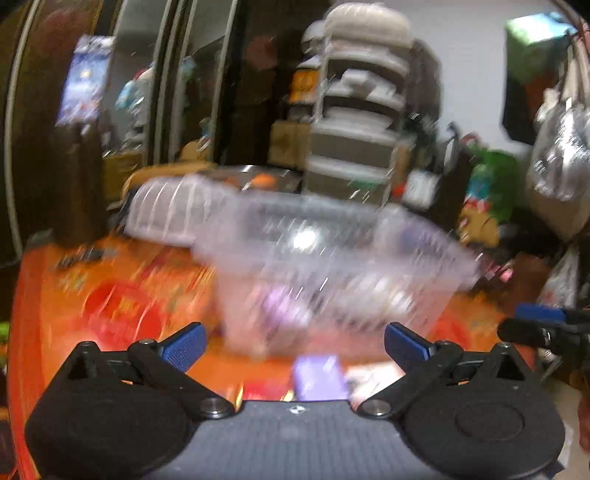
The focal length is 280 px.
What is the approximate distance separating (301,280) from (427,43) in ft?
5.042

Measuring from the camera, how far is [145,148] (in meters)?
0.943

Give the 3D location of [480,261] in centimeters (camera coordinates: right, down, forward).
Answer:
(34.6, 0.2, 42.7)

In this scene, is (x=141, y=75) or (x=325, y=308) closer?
(x=325, y=308)

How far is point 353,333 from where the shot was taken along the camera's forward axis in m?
0.271

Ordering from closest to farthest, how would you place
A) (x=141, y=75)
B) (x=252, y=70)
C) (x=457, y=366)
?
(x=457, y=366) → (x=252, y=70) → (x=141, y=75)

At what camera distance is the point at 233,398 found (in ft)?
0.752

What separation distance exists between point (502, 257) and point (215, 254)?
646 mm

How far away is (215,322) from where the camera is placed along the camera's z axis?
324 mm

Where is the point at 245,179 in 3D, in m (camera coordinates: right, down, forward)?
(-0.160, -0.264, 0.856)

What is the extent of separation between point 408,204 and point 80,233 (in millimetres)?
693

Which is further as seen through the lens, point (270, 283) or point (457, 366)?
point (270, 283)

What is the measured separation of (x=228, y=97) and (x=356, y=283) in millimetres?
1219

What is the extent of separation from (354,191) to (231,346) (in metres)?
0.463

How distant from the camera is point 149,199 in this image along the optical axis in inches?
15.27

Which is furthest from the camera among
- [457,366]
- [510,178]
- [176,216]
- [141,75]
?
[141,75]

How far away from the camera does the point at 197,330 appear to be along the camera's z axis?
0.403ft

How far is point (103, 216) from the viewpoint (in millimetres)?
488

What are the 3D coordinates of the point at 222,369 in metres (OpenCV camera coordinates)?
(-0.074, 0.112, 0.260)

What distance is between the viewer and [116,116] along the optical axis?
5.941 feet

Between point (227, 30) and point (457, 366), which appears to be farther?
point (227, 30)

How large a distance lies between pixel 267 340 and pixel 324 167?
1.665 feet

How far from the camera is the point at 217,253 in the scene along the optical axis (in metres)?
0.210
